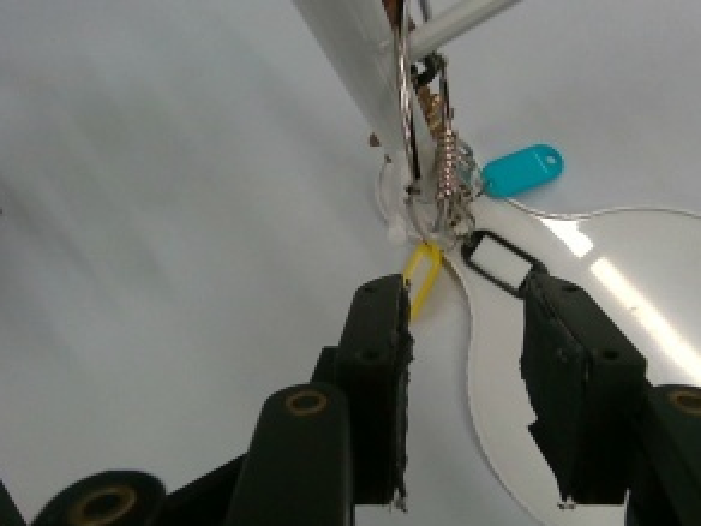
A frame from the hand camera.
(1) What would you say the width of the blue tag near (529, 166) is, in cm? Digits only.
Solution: 2.0
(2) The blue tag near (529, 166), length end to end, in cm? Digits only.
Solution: 4.1
